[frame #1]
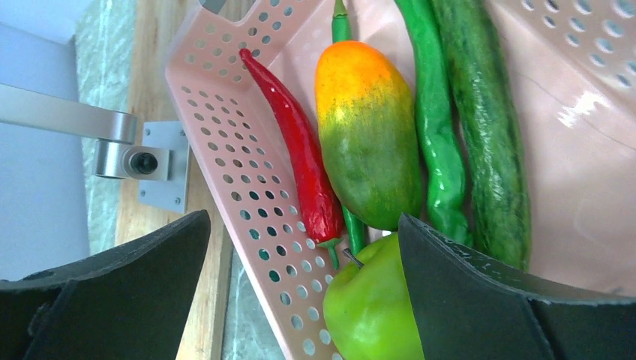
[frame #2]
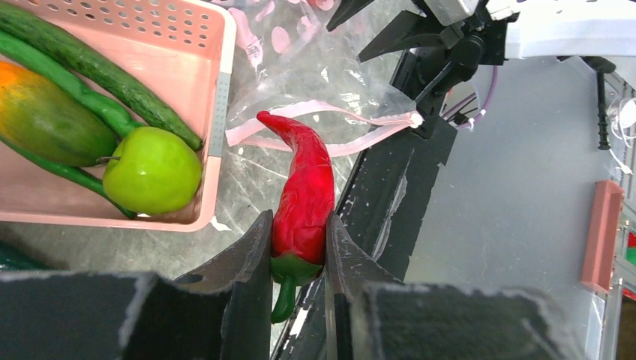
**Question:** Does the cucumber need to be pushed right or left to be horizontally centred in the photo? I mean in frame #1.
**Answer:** Left.

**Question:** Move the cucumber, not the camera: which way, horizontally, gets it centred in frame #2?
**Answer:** Right.

